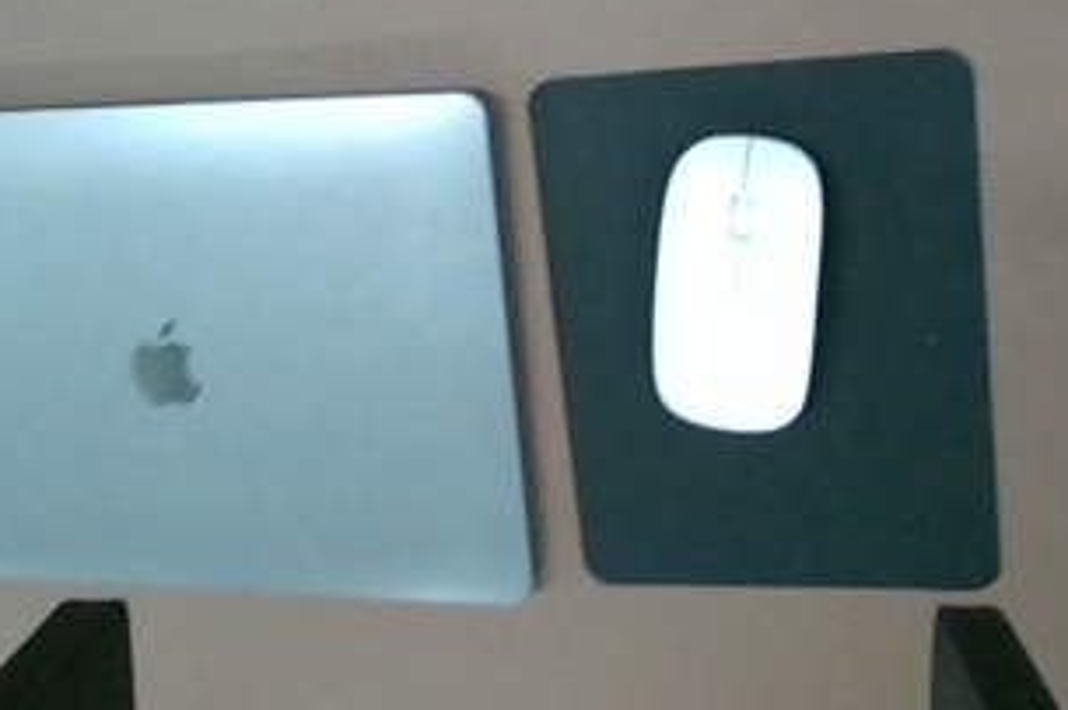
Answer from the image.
Set down on a tray, which would leave less free space on it, the white mouse or the silver laptop?
The silver laptop.

Would a photo of the silver laptop taken from the same distance as one of the white mouse show it larger?
Yes.

From the camera's view, which side of the silver laptop faces away from the white mouse, left or right, so a sideways reach there won't hit the white mouse?
Left.

As a shutter curtain closes across the frame starting from the left, which is hidden last, the white mouse or the silver laptop?
The white mouse.

